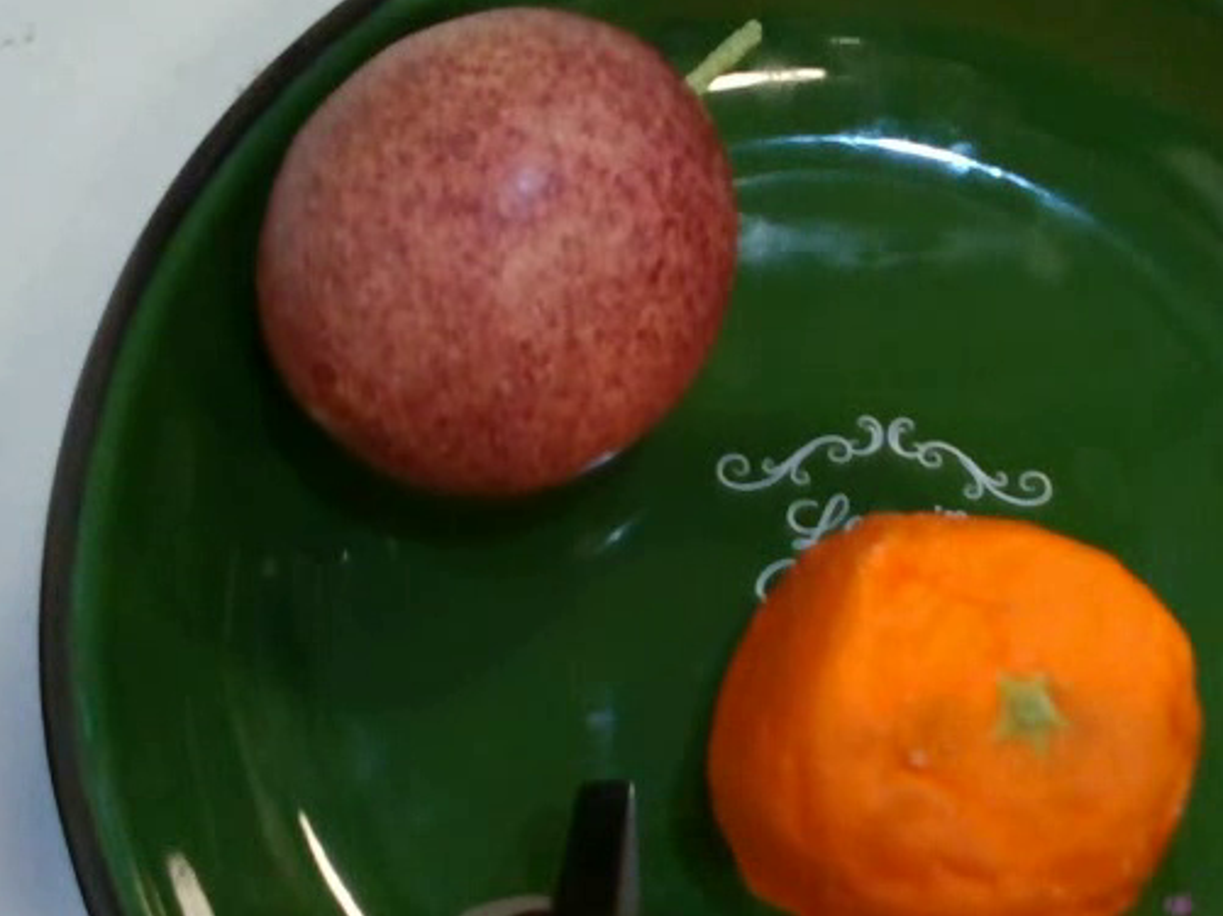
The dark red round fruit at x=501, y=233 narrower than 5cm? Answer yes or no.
no

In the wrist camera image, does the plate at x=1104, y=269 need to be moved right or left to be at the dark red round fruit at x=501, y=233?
left

